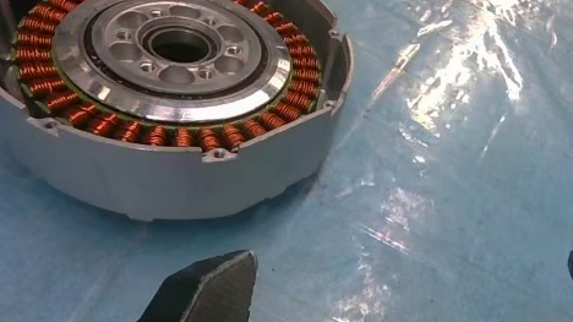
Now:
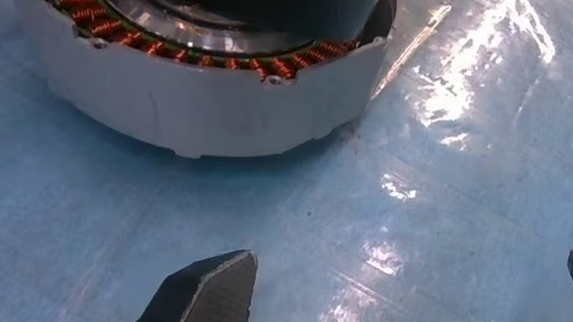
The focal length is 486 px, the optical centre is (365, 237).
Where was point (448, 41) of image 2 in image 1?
[416, 81]
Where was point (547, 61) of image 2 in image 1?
[514, 97]
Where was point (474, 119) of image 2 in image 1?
[438, 162]
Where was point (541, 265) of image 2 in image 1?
[500, 309]
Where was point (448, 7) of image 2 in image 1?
[417, 46]
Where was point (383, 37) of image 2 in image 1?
[335, 100]
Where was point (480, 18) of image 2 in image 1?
[448, 56]
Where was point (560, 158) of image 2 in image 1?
[522, 197]
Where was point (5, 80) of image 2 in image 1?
out of view
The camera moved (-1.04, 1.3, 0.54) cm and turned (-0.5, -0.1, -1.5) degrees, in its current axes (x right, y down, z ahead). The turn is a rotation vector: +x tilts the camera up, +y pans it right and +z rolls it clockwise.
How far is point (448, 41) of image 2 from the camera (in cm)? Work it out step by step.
Match in image 1: (416, 81)
Lens distortion: small
Corrected for the turn = (416, 81) rotated by (0.5, 0.1, 1.5) degrees = (421, 78)
Disparity in y = 78 - 41 = 37 px
Pixels from centre = 78 - 237 = -159 px
Depth = (focal length · move down - pixels from centre · move ahead) / disparity = (486 · 1.3 - (-159) · 0.54) / 37 = (631.8 - (-85.86)) / 37 = 717.66 / 37 = 19.4 cm
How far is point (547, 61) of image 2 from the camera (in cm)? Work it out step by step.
Match in image 1: (514, 97)
Lens distortion: small
Corrected for the turn = (514, 97) rotated by (0.5, 0.1, 1.5) degrees = (519, 96)
Disparity in y = 96 - 61 = 35 px
Pixels from centre = 96 - 237 = -141 px
Depth = (focal length · move down - pixels from centre · move ahead) / disparity = (486 · 1.3 - (-141) · 0.54) / 35 = (631.8 - (-76.14)) / 35 = 707.94 / 35 = 20.2 cm
